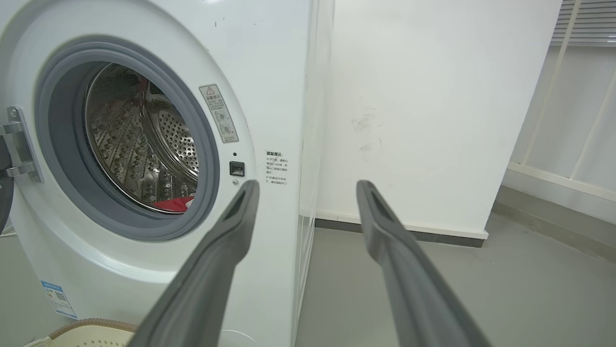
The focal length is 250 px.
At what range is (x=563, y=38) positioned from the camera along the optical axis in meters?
1.05

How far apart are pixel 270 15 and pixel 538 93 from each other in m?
1.47

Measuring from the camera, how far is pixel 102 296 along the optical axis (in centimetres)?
51.4

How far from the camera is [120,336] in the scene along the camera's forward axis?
468 millimetres

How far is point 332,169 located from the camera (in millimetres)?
995

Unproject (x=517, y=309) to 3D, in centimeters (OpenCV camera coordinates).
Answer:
(64.4, 41.8, 73.9)

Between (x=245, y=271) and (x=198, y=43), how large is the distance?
351mm

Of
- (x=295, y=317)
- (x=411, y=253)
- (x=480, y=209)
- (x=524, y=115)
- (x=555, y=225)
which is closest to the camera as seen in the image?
(x=411, y=253)

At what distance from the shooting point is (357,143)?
0.94 m

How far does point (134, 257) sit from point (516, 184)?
174.5cm

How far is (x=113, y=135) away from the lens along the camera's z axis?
656mm

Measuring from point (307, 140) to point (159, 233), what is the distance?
32.4 cm

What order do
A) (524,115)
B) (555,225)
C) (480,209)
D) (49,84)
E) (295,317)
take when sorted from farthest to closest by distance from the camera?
(555,225), (480,209), (524,115), (295,317), (49,84)

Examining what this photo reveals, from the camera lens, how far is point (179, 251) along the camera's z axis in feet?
1.50

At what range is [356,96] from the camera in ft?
2.89

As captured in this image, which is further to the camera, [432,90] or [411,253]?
[432,90]

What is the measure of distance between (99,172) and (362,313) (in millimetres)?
752

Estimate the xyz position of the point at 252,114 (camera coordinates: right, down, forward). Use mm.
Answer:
(-71, -76, 318)

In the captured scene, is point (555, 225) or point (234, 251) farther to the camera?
point (555, 225)

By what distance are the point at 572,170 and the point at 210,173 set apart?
1.60 metres

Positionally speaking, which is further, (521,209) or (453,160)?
(521,209)

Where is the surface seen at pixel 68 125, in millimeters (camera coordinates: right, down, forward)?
(-450, -90, 441)

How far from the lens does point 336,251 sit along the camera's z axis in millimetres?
956
